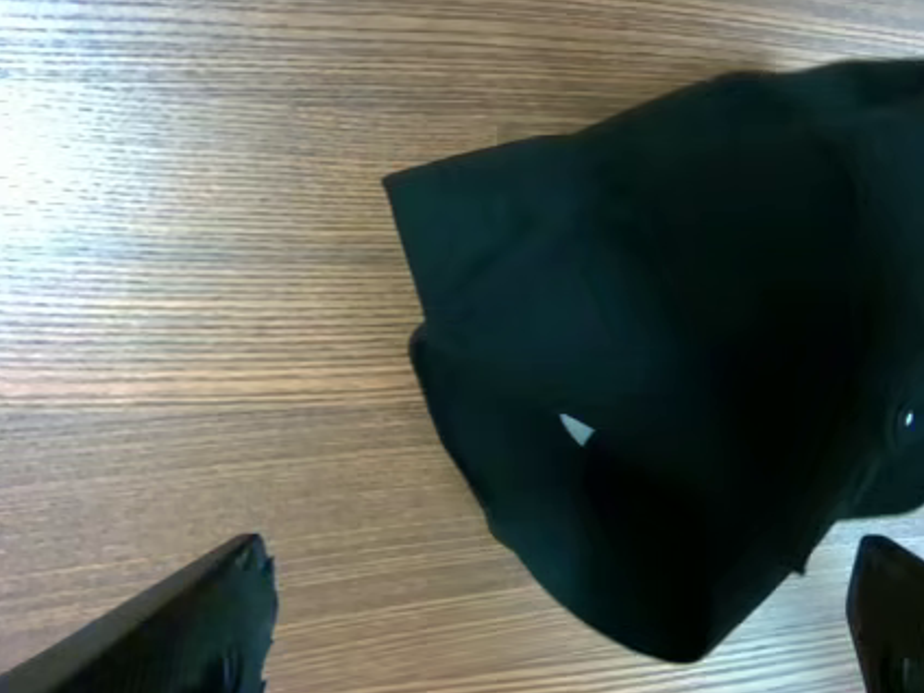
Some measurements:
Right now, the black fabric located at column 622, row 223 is 169 mm from the gripper tips.
